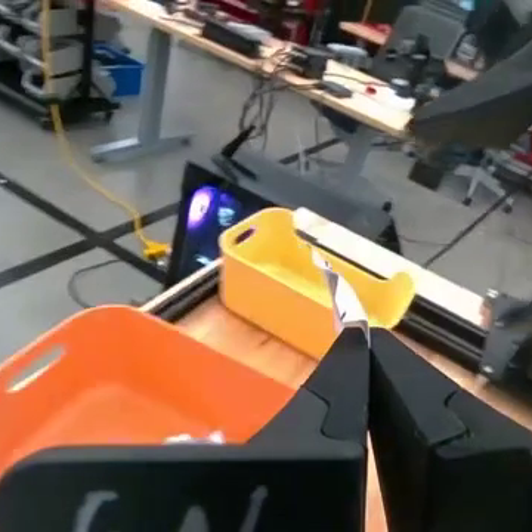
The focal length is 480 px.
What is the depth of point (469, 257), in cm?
291.5
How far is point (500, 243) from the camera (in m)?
3.23
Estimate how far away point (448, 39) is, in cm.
237.0
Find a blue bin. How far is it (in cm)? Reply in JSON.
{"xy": [124, 68], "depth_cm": 298.3}
